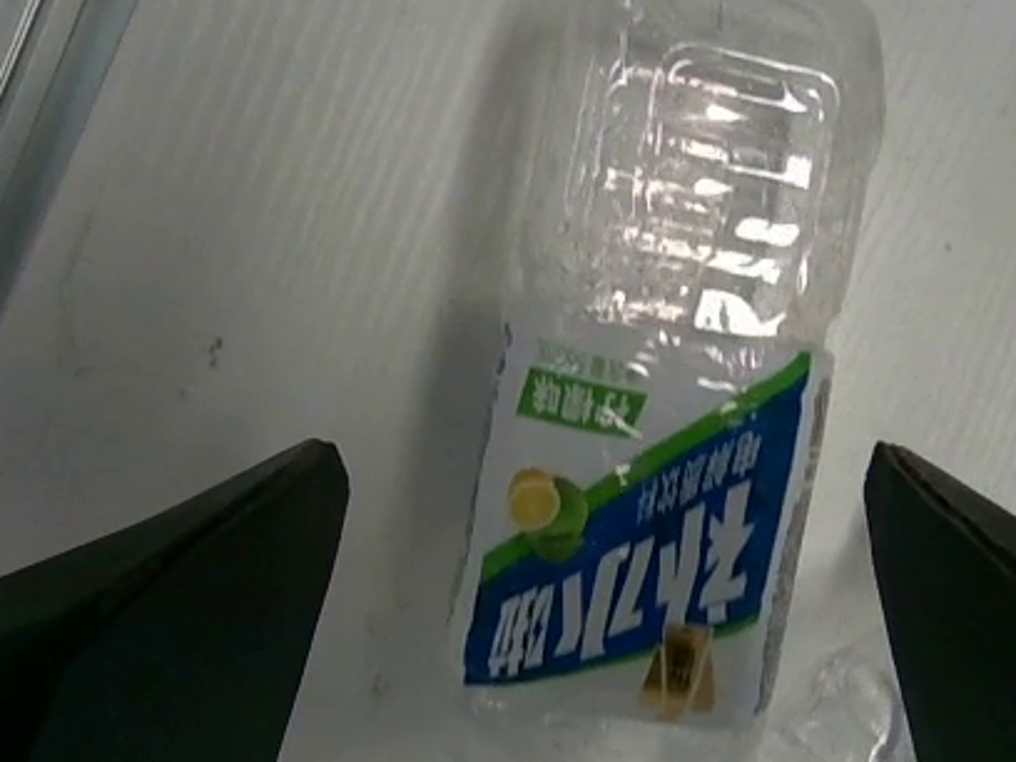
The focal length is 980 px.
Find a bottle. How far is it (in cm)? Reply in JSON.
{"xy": [710, 123], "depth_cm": 18.6}
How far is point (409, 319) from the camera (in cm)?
22.4
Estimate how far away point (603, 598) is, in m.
0.171
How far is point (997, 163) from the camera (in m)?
0.249
